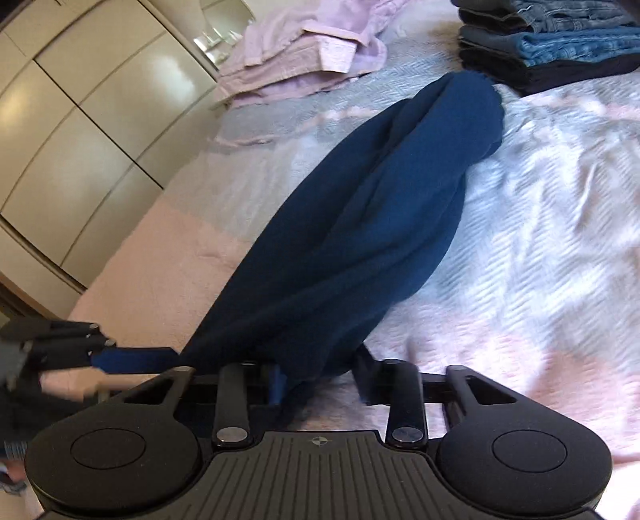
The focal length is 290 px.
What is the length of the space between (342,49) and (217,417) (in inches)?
25.46

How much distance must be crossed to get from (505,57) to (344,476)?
438mm

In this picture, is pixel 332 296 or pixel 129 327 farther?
pixel 129 327

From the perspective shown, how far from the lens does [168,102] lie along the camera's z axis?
134.7 centimetres

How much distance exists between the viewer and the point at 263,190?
1.625ft

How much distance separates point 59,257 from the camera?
50.56 inches

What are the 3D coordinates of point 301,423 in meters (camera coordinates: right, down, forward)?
(-0.007, 0.104, 0.186)

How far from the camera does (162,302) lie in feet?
1.62

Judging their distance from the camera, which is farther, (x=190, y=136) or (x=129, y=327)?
(x=190, y=136)

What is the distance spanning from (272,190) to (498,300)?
0.39m

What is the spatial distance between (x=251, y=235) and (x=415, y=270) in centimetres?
31.0

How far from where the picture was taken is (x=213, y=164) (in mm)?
780

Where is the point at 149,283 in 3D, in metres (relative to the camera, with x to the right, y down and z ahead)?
(-0.363, 0.022, 0.593)

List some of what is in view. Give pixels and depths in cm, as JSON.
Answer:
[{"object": "bedspread", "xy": [539, 239], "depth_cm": 16.6}]

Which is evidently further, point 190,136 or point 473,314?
point 190,136

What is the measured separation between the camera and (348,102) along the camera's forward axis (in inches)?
19.42

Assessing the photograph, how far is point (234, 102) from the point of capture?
909 millimetres

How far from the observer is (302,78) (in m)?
0.61
